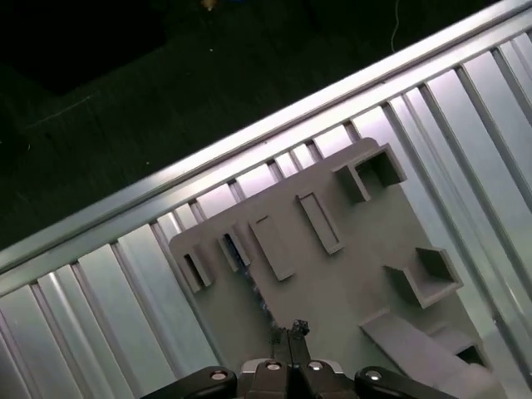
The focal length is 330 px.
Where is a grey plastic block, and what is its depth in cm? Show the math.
Pixel: (427, 280)
Edges: (398, 290), (450, 262)
Apparent size = sqrt((450 - 398)^2 + (290 - 262)^2) = 59 px
Physical size ≈ 4.8 cm
Distance = focal length * physical size / apparent size = 330 * 4.8 / 59 = 26.8 cm
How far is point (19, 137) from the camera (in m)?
1.09
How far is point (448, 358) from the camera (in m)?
0.18
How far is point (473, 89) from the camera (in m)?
0.31
